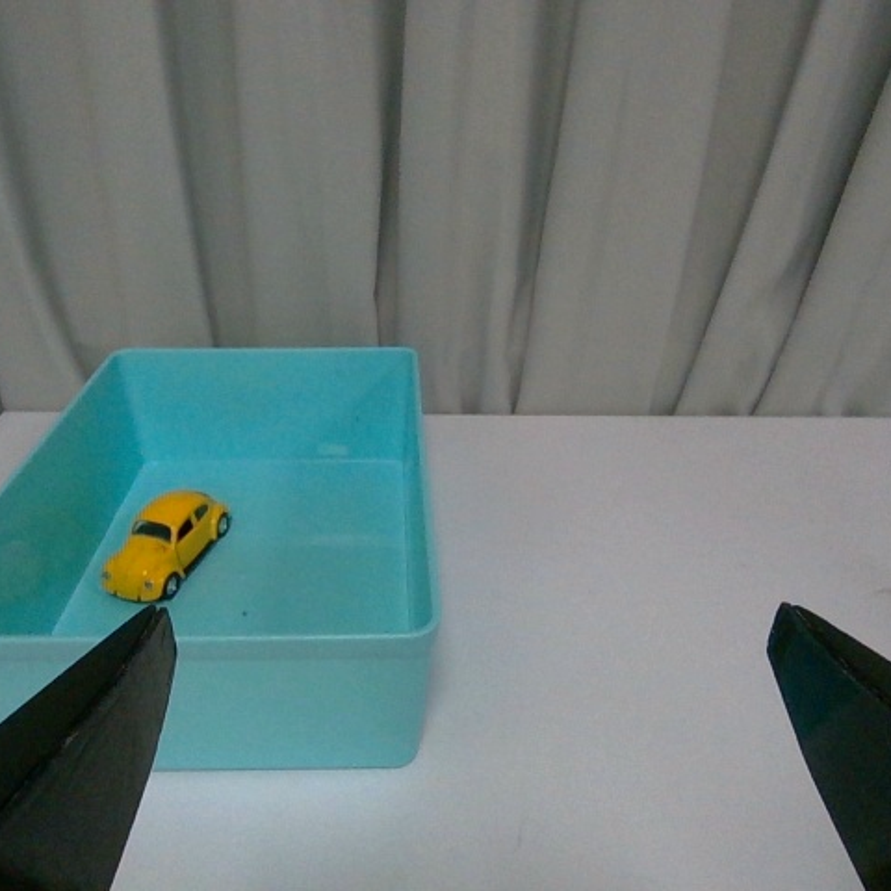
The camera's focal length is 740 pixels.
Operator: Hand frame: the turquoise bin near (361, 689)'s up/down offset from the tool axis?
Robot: Down: 18.7 cm
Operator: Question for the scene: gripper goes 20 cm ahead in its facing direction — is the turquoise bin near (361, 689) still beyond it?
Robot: No
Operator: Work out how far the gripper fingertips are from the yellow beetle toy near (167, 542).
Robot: About 38.6 cm
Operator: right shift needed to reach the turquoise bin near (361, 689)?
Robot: No
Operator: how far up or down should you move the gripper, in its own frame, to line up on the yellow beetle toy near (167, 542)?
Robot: Down: 20.5 cm
